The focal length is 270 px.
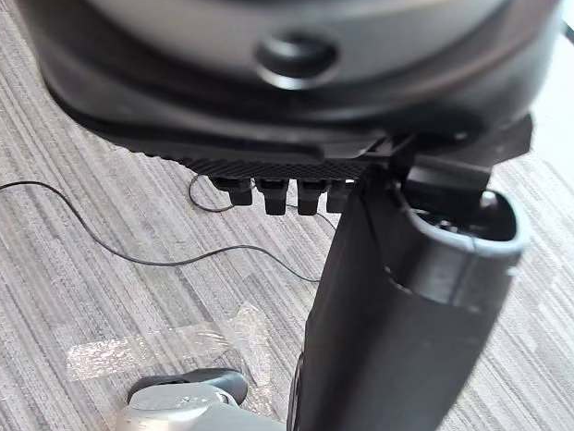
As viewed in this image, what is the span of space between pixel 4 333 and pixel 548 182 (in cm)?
160.1

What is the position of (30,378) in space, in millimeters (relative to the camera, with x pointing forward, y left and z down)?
(507, 478, 304)

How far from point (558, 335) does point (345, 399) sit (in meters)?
1.129

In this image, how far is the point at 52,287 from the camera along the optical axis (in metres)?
0.557

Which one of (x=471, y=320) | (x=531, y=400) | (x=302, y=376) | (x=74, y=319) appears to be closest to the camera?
(x=471, y=320)

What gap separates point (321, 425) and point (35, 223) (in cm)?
73.1

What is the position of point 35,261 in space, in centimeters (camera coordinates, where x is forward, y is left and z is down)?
(56.3, 50.0, 9.2)

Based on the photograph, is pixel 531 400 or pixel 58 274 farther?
pixel 531 400

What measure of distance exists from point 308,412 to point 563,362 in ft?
3.690

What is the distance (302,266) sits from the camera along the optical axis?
0.673 m

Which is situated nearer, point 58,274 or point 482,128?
point 482,128

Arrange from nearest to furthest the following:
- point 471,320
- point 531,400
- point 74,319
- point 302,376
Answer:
1. point 471,320
2. point 302,376
3. point 74,319
4. point 531,400

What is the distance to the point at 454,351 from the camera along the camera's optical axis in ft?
0.148

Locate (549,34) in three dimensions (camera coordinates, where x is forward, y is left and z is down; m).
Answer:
(0.041, -0.040, -0.028)

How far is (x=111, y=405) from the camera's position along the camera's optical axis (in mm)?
518

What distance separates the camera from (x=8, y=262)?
0.551 m

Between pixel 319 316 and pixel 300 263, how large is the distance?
0.611m

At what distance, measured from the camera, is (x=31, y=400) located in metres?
0.497

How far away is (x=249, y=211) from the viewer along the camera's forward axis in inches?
26.97

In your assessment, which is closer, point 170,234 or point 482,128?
point 482,128

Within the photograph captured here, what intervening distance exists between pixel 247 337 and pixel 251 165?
0.599 metres

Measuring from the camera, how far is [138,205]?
0.634m

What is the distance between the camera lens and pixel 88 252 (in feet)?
1.928
